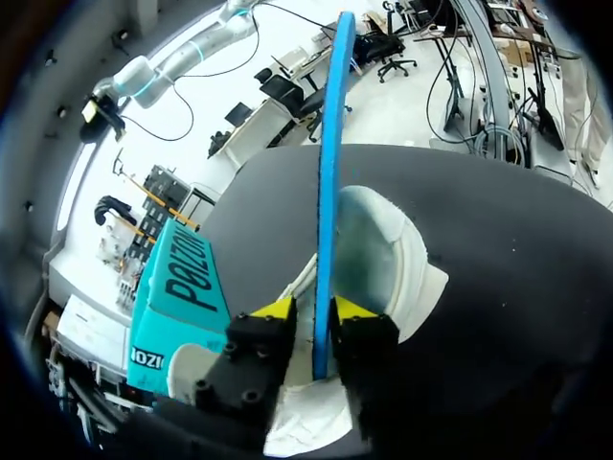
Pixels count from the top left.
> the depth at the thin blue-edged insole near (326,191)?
8 cm
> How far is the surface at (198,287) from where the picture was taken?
34 cm
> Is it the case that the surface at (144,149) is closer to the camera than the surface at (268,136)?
yes
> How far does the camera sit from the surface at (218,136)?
233 cm
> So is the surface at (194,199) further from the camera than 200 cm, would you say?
yes
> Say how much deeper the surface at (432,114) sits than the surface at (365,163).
98 cm
